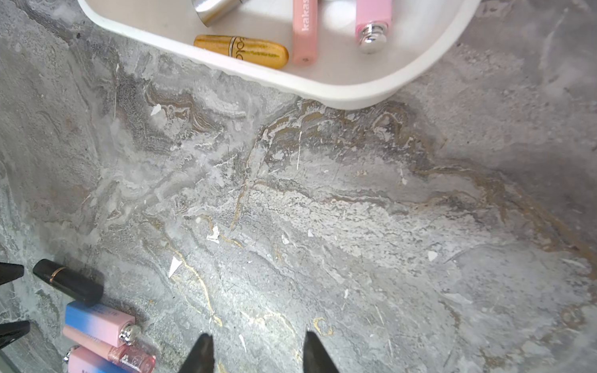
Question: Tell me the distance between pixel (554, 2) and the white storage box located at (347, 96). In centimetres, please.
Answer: Roughly 13.8 centimetres.

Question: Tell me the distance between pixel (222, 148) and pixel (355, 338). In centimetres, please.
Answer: Roughly 16.6 centimetres.

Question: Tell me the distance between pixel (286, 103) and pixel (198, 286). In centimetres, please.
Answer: Roughly 15.9 centimetres.

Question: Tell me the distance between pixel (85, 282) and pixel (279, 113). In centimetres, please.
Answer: Roughly 24.1 centimetres.

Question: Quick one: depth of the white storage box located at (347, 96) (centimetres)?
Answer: Roughly 12.8 centimetres.

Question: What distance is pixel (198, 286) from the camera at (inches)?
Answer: Roughly 8.6 inches.

